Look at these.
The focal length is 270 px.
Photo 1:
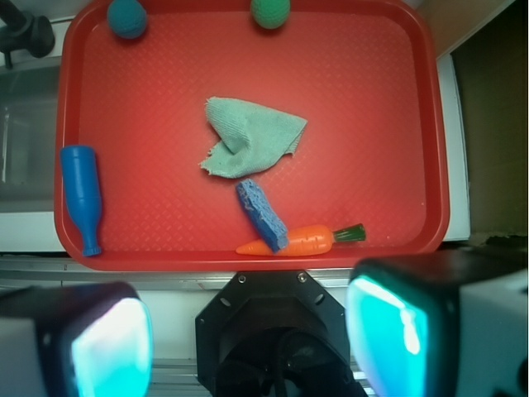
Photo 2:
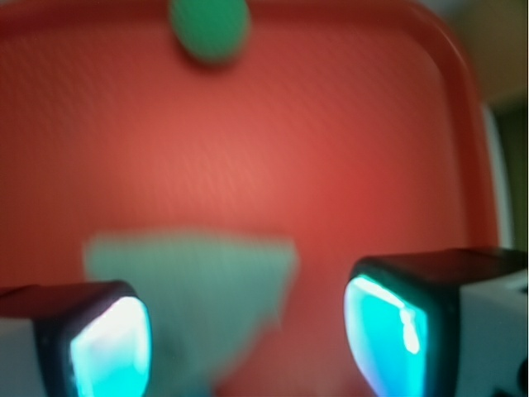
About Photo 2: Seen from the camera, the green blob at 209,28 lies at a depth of 5.4 inches.
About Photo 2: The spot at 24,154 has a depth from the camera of 5.5 inches.
